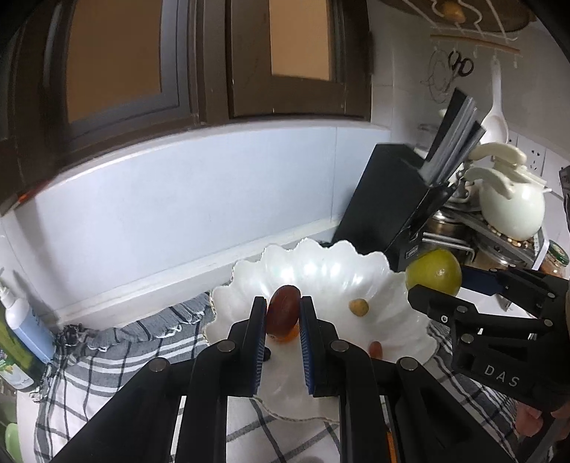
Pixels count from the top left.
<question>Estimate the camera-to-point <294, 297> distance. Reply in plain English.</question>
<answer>Measured from the camera, point <294, 297> is 11.6 cm away.</answer>
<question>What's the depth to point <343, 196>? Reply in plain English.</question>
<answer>Measured from the camera, point <343, 196> is 47.0 cm away.</answer>
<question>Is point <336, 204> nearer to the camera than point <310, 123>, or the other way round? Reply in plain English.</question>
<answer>Of point <310, 123> and point <336, 204>, the shallower in depth is point <310, 123>.</answer>
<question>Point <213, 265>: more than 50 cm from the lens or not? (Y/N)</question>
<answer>N</answer>
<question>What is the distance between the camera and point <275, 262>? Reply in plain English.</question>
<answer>The depth of point <275, 262> is 35.3 cm.</answer>
